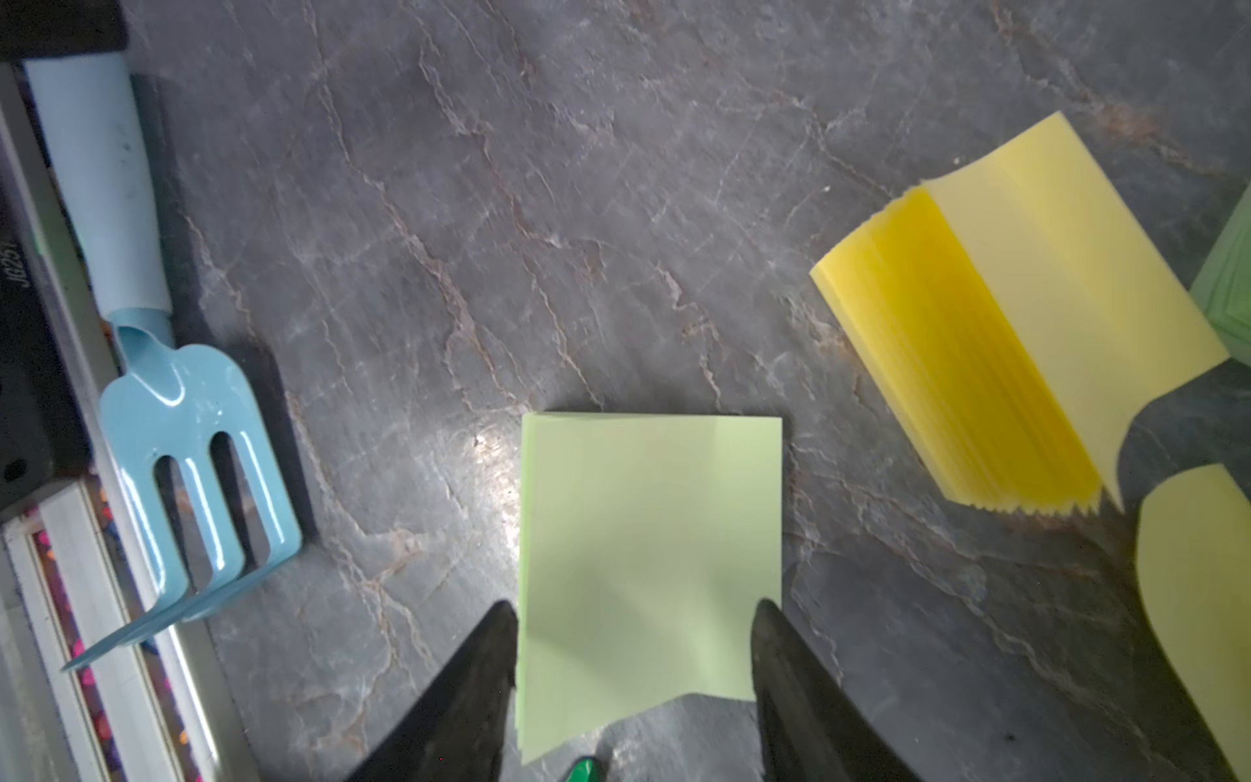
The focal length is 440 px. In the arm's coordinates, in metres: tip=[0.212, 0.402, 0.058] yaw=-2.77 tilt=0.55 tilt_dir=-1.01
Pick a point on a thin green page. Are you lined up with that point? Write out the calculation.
Thin green page: pixel (606, 601)
Going straight down, the gripper lands at: (641, 583)
Offset right in the image ≈ -0.010 m
Offset up in the image ≈ -0.003 m
Image right, in the arm's axes = (cos(yaw), sin(yaw)) = (cos(-2.77), sin(-2.77)) = (-0.932, -0.363)
Image up, in the arm's axes = (-sin(yaw), cos(yaw)) = (0.363, -0.932)
Move = offset right × image right + offset up × image up = -0.010 × (-0.932, -0.363) + (-0.003) × (0.363, -0.932) = (0.008, 0.006) m
New position = tip + move = (0.212, 0.402) + (0.008, 0.006) = (0.220, 0.408) m
Distance to move = √(0.008² + 0.006²) = 0.010 m
Lined up (within 0.02 m)? 0.010 < 0.02, so yes
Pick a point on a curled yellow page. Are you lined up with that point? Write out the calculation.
Curled yellow page: pixel (1036, 253)
Going straight down, the gripper lands at: (641, 583)
Offset right in the image ≈ 0.109 m
Offset up in the image ≈ 0.086 m
Image right, in the arm's axes = (cos(yaw), sin(yaw)) = (cos(-2.77), sin(-2.77)) = (-0.932, -0.363)
Image up, in the arm's axes = (-sin(yaw), cos(yaw)) = (0.363, -0.932)
Move = offset right × image right + offset up × image up = 0.109 × (-0.932, -0.363) + 0.086 × (0.363, -0.932) = (-0.070, -0.120) m
New position = tip + move = (0.212, 0.402) + (-0.070, -0.120) = (0.142, 0.282) m
Distance to move = √((-0.070)² + (-0.120)²) = 0.139 m
Lined up (within 0.02 m)? 0.139 ≥ 0.02, so no
